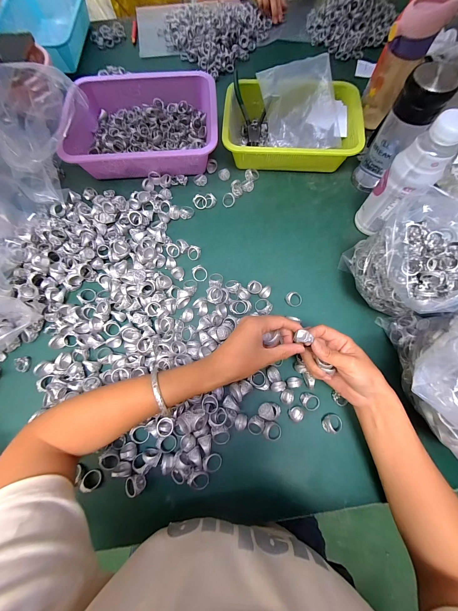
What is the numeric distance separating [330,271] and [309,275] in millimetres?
42

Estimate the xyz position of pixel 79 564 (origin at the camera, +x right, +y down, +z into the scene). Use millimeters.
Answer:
(-120, 209, 189)

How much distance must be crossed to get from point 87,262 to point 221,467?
0.411 m

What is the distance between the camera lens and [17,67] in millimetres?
358

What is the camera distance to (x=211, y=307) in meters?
0.422

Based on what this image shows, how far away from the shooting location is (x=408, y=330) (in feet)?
1.200

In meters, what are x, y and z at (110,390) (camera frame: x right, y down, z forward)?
(-0.135, 0.097, 0.267)

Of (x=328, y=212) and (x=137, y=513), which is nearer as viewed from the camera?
(x=137, y=513)

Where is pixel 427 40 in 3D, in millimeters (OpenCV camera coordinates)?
(341, -455, 402)

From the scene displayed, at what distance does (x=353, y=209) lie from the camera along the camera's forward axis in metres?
0.476

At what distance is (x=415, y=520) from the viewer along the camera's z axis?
267 millimetres

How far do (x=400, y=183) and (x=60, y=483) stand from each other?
0.555m

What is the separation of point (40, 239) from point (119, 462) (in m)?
0.421

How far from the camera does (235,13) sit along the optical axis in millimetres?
608

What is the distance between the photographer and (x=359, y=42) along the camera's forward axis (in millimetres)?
601

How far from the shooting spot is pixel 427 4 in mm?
372

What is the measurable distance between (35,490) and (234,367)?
0.207 meters

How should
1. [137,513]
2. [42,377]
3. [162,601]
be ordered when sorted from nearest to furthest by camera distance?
[162,601], [137,513], [42,377]

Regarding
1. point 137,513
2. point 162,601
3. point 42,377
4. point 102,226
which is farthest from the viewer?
point 102,226

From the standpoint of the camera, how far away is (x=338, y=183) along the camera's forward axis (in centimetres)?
49.3

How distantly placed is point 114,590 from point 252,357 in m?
0.214

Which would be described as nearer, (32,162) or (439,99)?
(439,99)

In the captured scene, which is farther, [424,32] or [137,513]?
[424,32]
